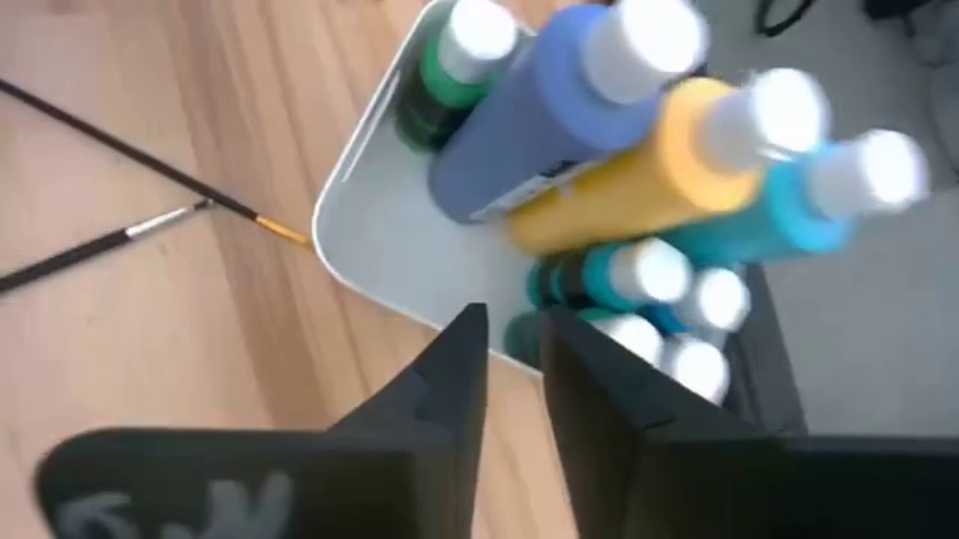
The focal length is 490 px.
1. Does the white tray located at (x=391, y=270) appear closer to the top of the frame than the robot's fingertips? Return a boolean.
True.
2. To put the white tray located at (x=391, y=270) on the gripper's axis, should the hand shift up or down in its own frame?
For pointing at the white tray located at (x=391, y=270), the required vertical shift in the gripper's own frame is down.
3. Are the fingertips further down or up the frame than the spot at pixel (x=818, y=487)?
The fingertips are further up in the frame.
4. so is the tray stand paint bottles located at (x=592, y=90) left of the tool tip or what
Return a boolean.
false
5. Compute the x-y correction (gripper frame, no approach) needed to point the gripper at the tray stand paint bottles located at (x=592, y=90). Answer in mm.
The alignment correction needed for the tray stand paint bottles located at (x=592, y=90) in the gripper's own frame is 27 millimeters right and 56 millimeters up.
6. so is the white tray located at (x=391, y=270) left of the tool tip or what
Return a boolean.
true
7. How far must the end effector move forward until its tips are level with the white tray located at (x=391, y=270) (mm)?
The white tray located at (x=391, y=270) is 155 millimeters ahead.
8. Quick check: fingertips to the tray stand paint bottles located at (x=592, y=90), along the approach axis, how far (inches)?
2.7 inches along the approach axis.
